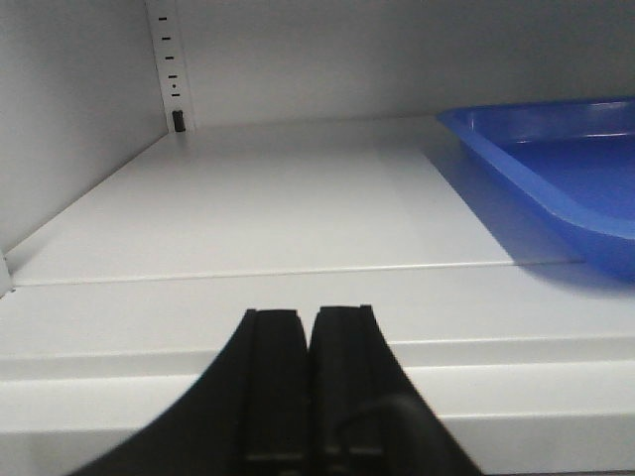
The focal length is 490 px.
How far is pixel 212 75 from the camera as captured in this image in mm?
548

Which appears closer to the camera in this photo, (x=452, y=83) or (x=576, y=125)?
(x=576, y=125)

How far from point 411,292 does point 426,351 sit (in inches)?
1.50

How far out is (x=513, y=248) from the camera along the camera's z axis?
0.237 meters

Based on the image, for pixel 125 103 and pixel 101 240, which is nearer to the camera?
pixel 101 240

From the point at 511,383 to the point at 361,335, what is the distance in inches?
3.61

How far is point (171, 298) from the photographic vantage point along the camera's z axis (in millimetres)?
218

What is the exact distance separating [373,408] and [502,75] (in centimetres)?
54.0

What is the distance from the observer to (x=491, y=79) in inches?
21.39

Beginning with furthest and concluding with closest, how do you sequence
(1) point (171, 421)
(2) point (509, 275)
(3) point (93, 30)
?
(3) point (93, 30), (2) point (509, 275), (1) point (171, 421)

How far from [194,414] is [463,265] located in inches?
7.05

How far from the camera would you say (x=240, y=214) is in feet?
1.013

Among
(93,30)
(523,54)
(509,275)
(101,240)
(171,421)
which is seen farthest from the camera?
(523,54)

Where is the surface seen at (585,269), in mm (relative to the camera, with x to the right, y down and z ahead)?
(120, 23, 214)

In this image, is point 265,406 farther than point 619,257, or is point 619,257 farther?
point 619,257

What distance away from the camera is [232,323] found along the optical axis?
19.9 cm

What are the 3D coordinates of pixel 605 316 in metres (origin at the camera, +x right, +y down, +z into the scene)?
(0.112, 0.038, 0.186)

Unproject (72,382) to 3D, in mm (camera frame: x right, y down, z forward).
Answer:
(-84, 60, 177)

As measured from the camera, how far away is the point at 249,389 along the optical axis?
0.267ft

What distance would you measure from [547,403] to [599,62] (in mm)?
505

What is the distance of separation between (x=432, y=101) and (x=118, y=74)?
0.328 meters

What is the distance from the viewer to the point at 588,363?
0.169 meters

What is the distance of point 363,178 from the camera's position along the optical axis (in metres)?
0.357
